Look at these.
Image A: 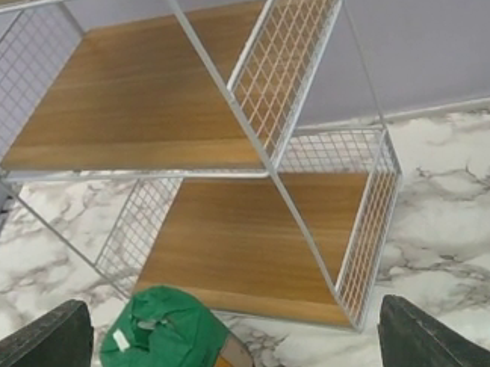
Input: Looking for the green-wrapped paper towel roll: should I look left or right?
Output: left
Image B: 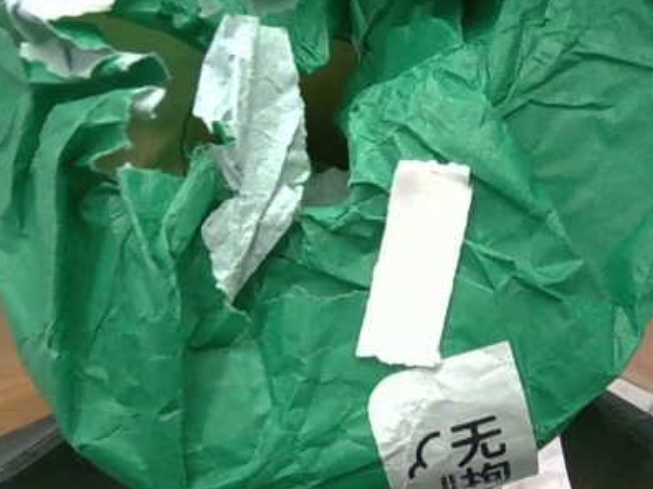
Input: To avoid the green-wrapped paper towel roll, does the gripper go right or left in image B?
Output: right
